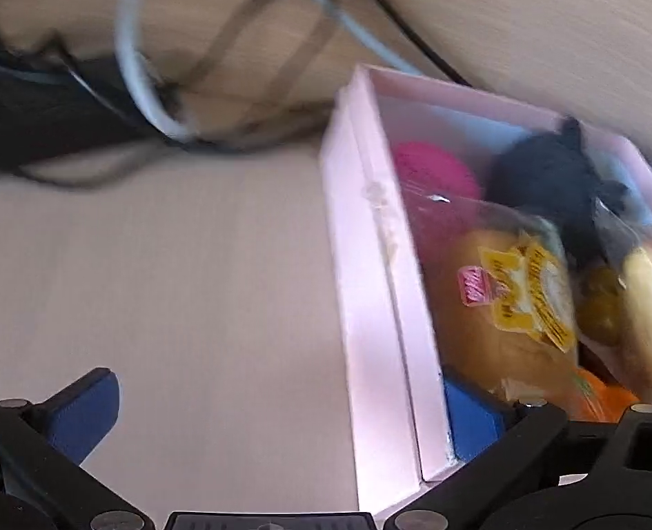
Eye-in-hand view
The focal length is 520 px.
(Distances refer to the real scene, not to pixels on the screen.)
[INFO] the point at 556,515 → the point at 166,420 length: 14 centimeters
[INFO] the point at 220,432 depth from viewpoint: 18 centimeters
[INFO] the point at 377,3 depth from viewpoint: 24 centimeters
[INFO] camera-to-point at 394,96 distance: 24 centimeters
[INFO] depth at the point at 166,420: 17 centimeters
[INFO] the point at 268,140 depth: 28 centimeters
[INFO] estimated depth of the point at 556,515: 6 centimeters
